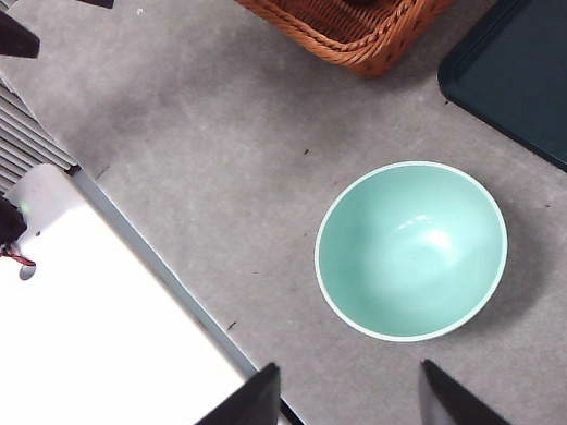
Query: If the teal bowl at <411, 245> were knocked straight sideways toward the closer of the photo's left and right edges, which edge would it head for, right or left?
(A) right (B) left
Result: (A) right
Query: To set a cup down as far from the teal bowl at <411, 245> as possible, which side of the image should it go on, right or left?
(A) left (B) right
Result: (A) left
